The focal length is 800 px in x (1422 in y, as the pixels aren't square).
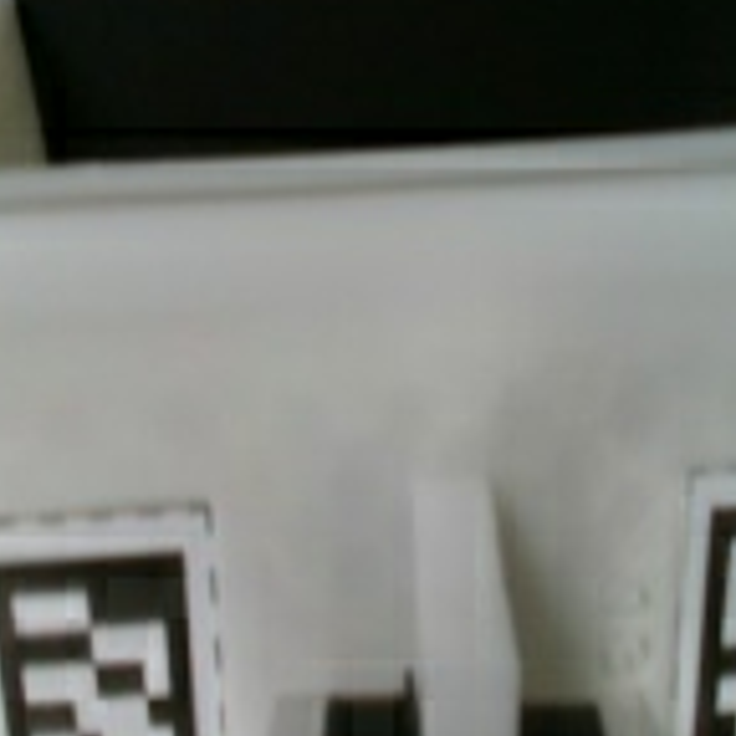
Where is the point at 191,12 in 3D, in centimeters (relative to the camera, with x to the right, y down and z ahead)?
(-2.9, -3.3, 13.4)

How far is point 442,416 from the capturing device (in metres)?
0.104

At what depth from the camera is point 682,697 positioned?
11.4 cm

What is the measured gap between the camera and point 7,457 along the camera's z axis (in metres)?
0.106

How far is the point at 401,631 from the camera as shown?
111 millimetres

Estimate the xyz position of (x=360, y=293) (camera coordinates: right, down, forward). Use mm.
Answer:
(-1, -5, 100)

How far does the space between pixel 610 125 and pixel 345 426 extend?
0.062 m

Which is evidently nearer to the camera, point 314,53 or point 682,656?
point 682,656

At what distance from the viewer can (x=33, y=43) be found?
13.5 cm

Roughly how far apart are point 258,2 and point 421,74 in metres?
0.028

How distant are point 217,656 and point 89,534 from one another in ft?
0.063

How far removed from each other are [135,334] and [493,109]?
65 mm

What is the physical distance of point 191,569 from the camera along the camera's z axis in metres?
0.109

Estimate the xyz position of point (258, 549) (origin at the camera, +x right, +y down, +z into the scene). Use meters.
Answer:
(-0.015, 0.014, 0.108)

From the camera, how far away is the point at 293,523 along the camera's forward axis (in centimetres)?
10.7

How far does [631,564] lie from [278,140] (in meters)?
0.070

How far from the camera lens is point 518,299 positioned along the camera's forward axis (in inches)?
3.93

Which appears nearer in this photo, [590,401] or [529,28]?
[590,401]

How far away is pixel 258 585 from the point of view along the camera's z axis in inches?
4.32

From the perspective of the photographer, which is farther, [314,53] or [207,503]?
[314,53]
